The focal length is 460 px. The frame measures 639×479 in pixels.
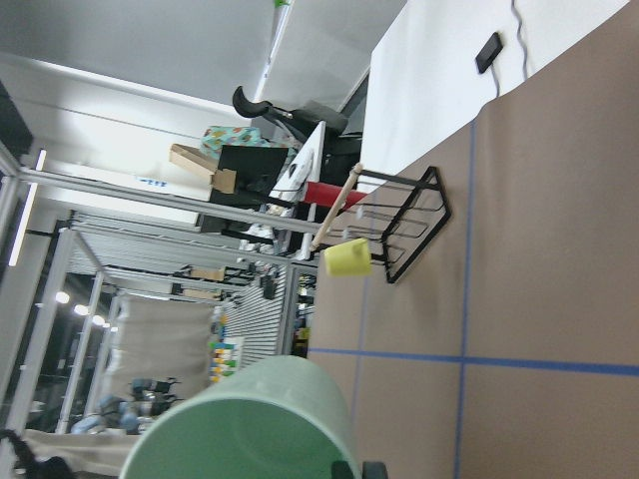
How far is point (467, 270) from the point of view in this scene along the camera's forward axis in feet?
2.227

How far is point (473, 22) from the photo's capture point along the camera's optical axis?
921 mm

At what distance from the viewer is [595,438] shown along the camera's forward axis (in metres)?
0.450

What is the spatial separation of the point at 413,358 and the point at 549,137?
15.56 inches

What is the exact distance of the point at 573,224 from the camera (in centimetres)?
52.6

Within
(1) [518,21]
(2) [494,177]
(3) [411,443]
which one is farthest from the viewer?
(1) [518,21]

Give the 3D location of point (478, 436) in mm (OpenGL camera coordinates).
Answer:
(204, -255, -590)

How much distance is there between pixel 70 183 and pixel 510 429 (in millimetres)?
1381

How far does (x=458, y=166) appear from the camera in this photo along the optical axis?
0.760m

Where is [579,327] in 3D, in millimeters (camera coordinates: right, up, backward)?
(278, -96, -492)

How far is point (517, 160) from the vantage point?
2.074ft

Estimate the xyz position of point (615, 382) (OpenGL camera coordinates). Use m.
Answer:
(0.286, -0.140, -0.443)

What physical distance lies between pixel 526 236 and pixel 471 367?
0.193m

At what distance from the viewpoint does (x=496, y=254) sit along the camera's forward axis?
2.066ft

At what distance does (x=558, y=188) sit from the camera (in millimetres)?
557

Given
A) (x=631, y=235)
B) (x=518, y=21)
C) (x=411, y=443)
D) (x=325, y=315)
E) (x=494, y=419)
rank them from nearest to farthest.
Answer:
1. (x=631, y=235)
2. (x=494, y=419)
3. (x=411, y=443)
4. (x=518, y=21)
5. (x=325, y=315)

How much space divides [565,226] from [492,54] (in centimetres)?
43.1

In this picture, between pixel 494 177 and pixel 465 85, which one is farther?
pixel 465 85

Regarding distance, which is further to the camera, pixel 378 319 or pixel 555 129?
pixel 378 319

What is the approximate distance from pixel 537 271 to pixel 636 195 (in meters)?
0.139

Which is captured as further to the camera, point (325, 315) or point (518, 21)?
point (325, 315)

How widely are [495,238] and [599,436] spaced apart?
274 millimetres

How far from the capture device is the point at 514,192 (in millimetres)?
623
